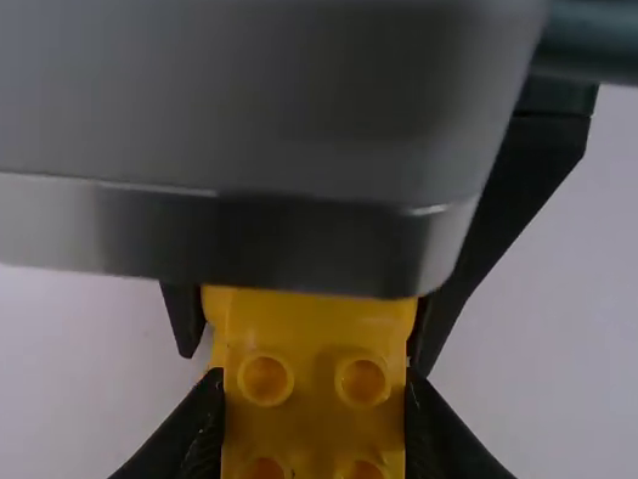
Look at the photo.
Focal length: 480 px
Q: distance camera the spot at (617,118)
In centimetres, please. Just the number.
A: 15.4
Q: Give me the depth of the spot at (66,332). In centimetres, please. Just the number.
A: 15.2
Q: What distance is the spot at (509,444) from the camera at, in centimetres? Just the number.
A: 14.5
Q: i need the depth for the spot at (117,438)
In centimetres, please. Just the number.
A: 14.8
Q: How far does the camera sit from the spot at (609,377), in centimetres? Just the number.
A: 14.6
